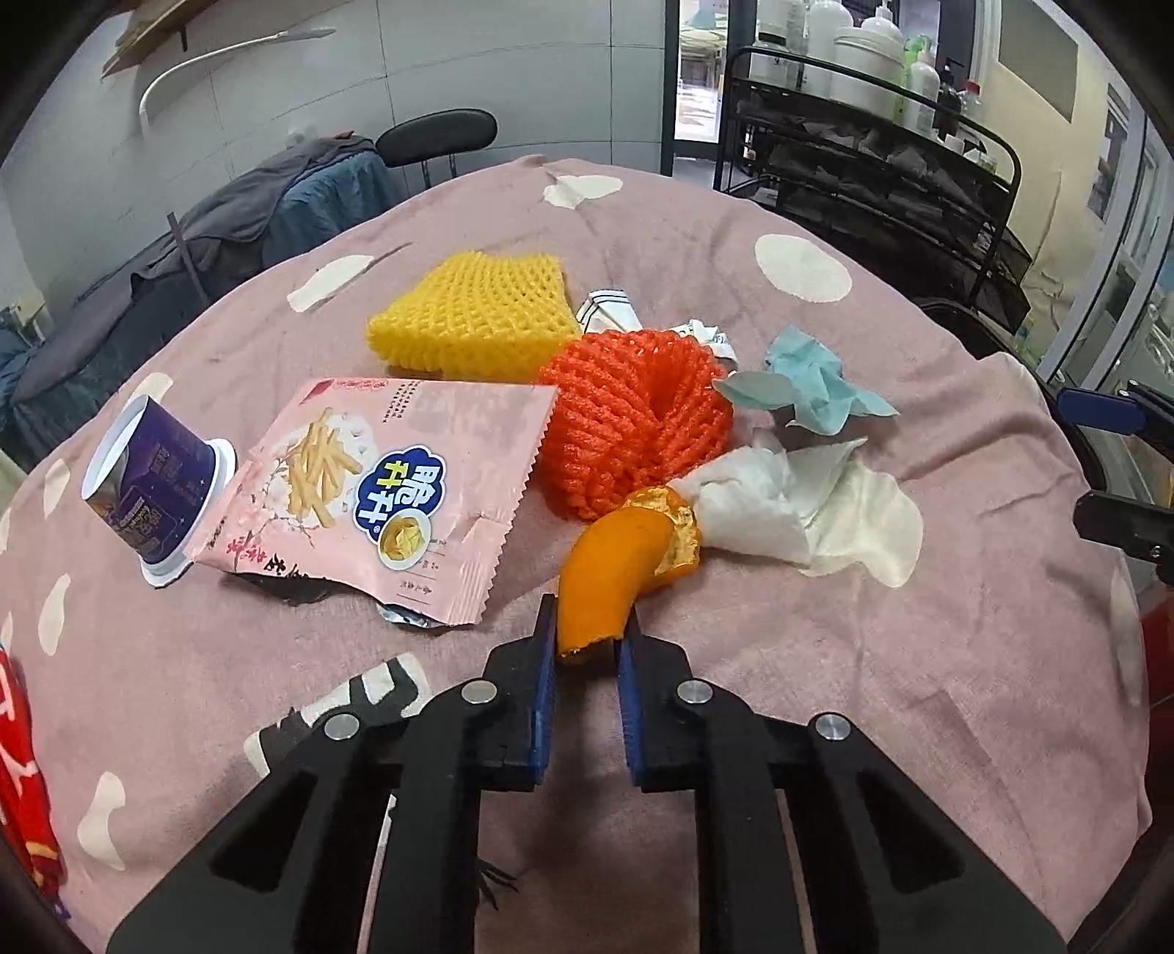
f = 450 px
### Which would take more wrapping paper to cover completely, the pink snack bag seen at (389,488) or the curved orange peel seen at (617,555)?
The pink snack bag.

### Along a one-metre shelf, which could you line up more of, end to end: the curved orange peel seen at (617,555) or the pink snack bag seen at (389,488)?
The curved orange peel.

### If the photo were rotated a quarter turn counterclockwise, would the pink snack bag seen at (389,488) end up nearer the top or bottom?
Bottom.

